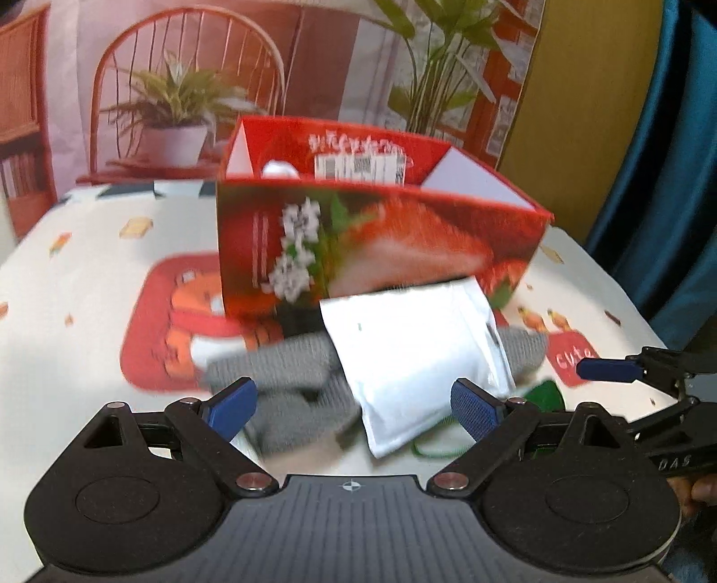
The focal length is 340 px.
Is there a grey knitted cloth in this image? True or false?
true
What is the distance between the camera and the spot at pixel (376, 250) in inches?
about 10.0 in
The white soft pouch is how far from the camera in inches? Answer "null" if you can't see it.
about 8.6 in
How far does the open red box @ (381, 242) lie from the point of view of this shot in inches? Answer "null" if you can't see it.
about 9.9 in
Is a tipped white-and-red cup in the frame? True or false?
false
